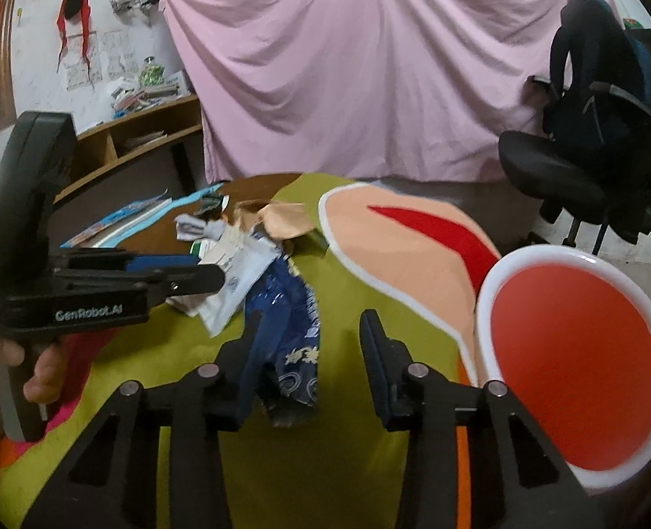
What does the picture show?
Black gripper jaws face a colorful patterned surface with crumpled wrappers and a red-and-white container, with a pink curtain and a black office chair behind.
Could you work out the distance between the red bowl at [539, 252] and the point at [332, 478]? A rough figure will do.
0.31 metres
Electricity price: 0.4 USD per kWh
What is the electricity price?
0.4 USD per kWh
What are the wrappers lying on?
They are on a brightly colored surface with a bold pattern, mostly olive green.
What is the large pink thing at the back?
It is a hanging pink cloth, like a curtain or sheet.
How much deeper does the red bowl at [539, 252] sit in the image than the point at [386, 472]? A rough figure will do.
0.15 metres
